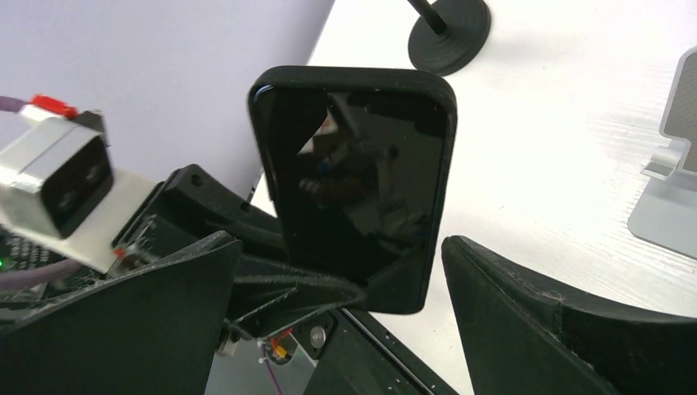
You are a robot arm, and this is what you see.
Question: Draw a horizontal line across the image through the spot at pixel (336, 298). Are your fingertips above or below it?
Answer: Above.

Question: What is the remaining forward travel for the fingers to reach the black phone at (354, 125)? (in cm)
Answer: 1.6 cm.

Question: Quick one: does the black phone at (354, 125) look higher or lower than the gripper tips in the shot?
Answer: Higher.

